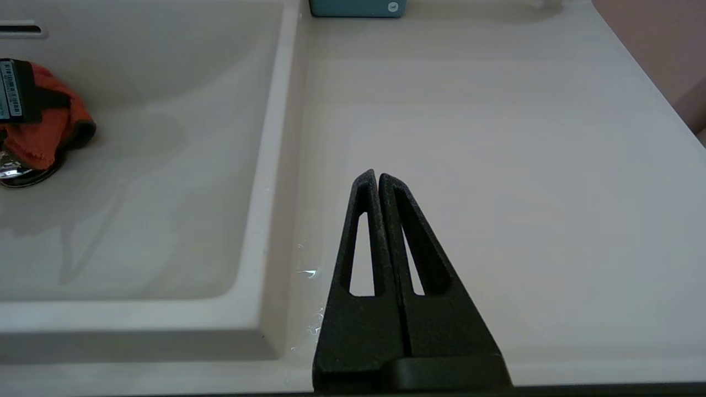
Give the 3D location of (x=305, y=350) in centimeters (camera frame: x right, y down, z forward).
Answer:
(-3.2, 10.0, 23.5)

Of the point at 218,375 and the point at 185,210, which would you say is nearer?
the point at 218,375

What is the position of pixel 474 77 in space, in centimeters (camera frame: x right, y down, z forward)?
(13.1, -13.2, 38.4)

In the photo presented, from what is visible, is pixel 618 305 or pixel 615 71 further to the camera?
pixel 615 71

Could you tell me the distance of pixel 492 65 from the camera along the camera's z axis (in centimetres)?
39.5

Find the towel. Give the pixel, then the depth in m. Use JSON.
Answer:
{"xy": [47, 135], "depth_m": 0.350}

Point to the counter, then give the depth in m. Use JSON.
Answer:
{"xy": [496, 165], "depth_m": 0.318}

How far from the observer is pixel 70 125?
1.228ft

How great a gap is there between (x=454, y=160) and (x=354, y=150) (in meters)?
0.09

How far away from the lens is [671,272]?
0.26m

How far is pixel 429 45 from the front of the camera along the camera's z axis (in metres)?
0.41

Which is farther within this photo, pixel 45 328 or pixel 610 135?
pixel 610 135

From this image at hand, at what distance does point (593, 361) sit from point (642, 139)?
9.09 inches

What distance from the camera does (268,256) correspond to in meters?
0.21

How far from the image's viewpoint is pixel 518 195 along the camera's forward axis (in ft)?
0.99

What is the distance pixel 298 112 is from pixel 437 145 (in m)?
0.13

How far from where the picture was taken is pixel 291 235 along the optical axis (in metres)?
0.28

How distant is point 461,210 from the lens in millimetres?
292

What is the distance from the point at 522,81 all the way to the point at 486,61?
0.05 metres
